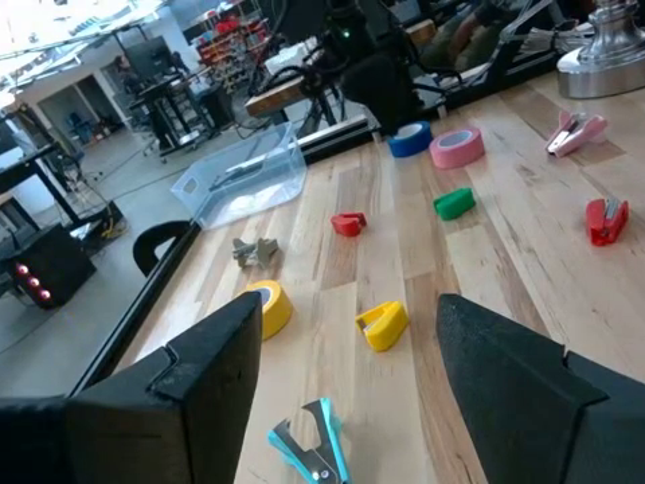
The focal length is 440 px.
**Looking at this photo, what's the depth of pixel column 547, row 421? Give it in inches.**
2.6 inches

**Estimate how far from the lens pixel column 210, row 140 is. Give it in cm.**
519.3 centimeters

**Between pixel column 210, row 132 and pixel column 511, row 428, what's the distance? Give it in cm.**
556.4 centimeters

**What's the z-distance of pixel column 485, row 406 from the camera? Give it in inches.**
3.3 inches

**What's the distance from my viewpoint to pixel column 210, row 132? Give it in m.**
5.285 meters

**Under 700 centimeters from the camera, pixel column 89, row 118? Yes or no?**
yes

